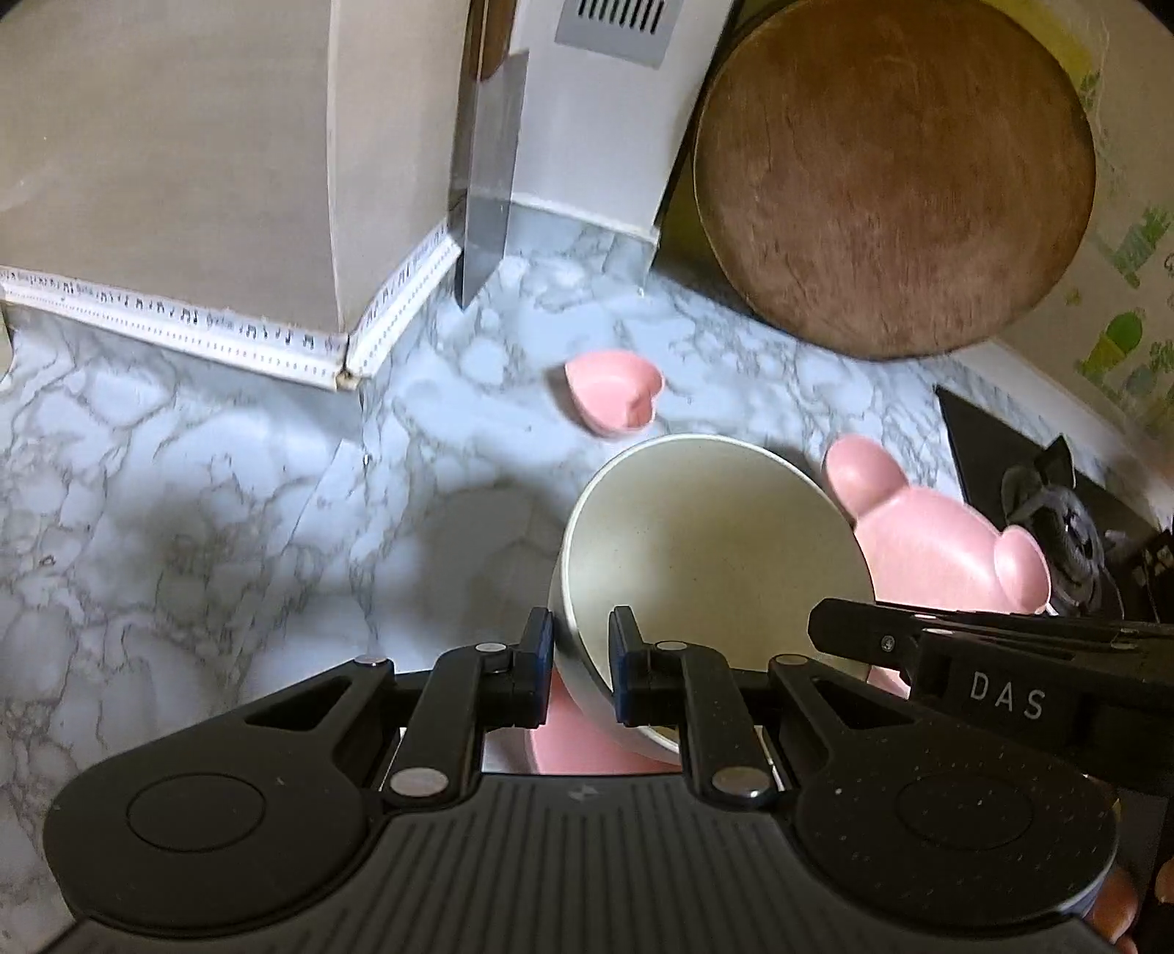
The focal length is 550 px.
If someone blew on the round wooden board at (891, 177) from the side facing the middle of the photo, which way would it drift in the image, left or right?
Right.

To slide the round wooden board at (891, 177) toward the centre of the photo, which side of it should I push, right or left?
Right.

